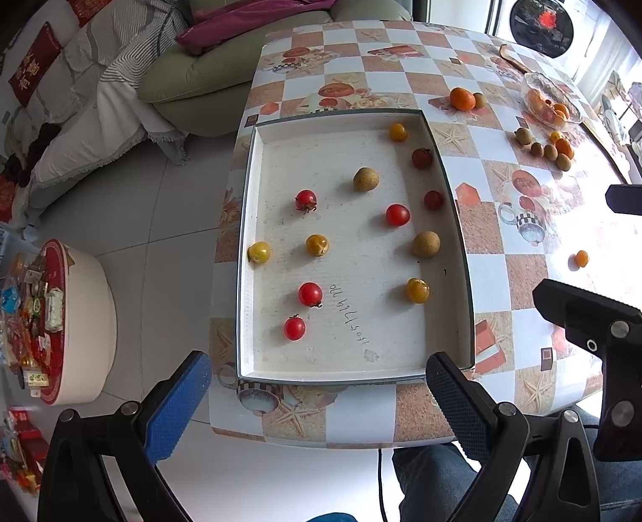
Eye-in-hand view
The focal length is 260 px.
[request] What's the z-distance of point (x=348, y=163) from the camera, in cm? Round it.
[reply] Maybe 29 centimeters.
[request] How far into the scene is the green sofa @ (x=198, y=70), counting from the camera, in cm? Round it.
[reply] Approximately 63 centimeters.
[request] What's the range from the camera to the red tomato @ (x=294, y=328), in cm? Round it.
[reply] 23 centimeters or so.
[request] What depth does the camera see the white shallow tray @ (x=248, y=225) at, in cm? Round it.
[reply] I'd estimate 26 centimeters.
